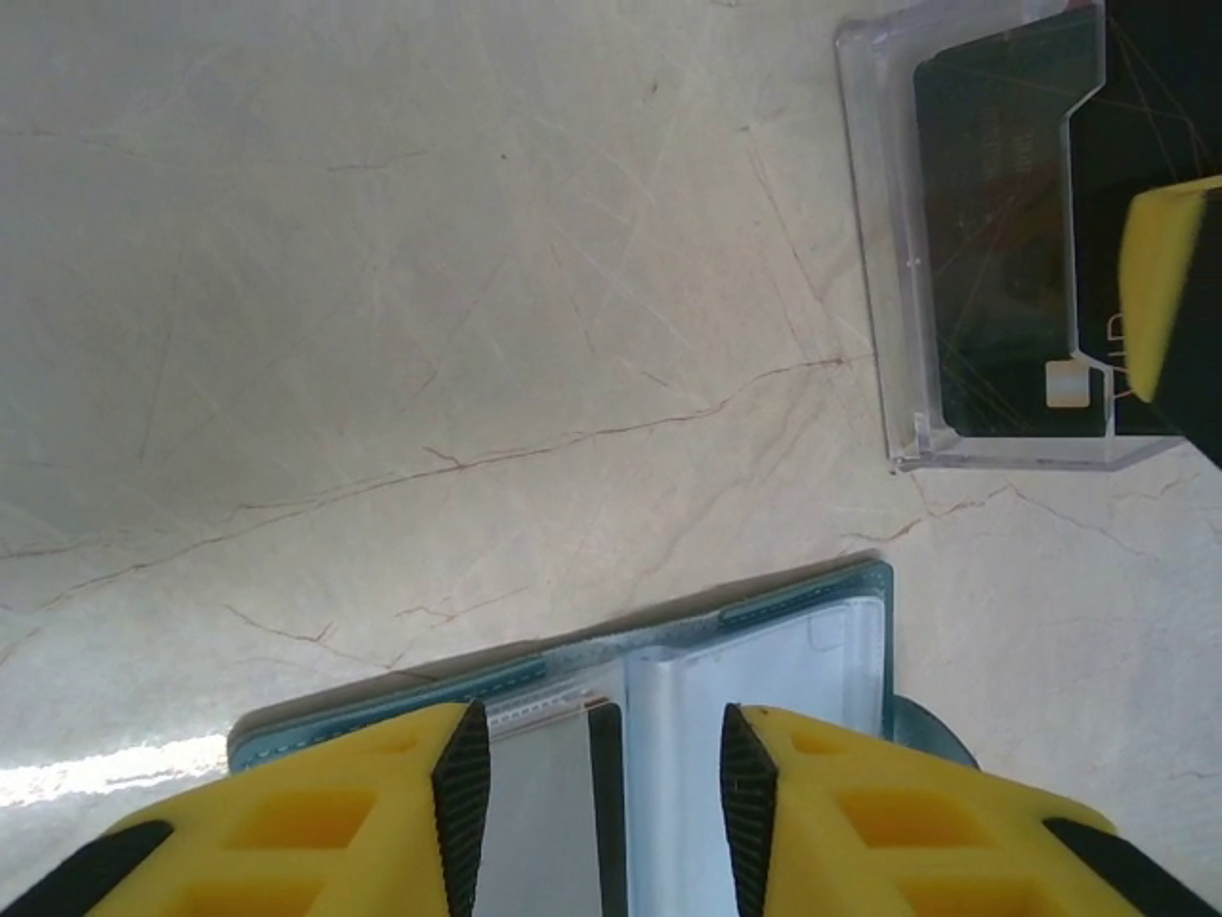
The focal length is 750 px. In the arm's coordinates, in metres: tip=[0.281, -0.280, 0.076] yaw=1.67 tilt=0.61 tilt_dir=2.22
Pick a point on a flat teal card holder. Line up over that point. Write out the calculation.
Flat teal card holder: pixel (764, 671)
Spot straight below the gripper: (446, 608)
Offset right in the image ≈ 0.071 m
Offset up in the image ≈ -0.025 m
Image right, in the arm's axes = (cos(yaw), sin(yaw)) = (cos(1.67), sin(1.67)) = (-0.099, 0.995)
Image up, in the arm's axes = (-sin(yaw), cos(yaw)) = (-0.995, -0.099)
Move = offset right · image right + offset up · image up = 0.071 · (-0.099, 0.995) + (-0.025) · (-0.995, -0.099) = (0.018, 0.073) m
Goal = tip + move = (0.281, -0.280) + (0.018, 0.073) = (0.299, -0.207) m
Distance to move = √(0.018² + 0.073²) = 0.075 m
Already lined up (within 0.02 m)? 0.075 ≥ 0.02, so no
